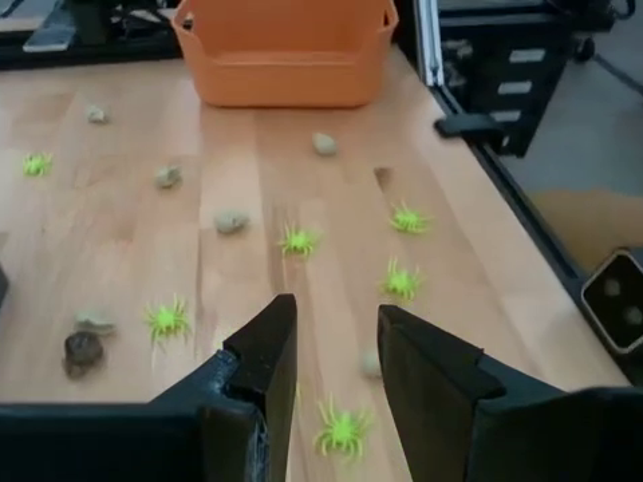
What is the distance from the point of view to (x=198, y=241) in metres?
0.304

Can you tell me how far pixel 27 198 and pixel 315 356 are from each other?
0.878ft

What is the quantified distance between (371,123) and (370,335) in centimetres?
23.6

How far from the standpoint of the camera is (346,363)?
0.791 feet

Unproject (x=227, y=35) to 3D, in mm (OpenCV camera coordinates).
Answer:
(-108, -234, 489)

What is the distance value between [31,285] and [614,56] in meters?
3.213

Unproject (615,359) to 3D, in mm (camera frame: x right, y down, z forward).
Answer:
(162, 66, 248)

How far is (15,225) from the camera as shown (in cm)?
31.1

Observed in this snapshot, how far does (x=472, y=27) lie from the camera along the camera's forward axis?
556 millimetres

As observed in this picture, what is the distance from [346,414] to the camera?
0.716ft

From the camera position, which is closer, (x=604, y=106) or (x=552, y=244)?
(x=552, y=244)

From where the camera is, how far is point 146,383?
228mm

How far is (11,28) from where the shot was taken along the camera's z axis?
539 millimetres

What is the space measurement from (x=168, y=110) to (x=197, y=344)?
0.281m

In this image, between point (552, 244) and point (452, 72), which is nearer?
point (552, 244)

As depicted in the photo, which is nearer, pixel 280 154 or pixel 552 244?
pixel 552 244

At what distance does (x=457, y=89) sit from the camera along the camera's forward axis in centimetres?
62.2

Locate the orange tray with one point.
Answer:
(284,54)
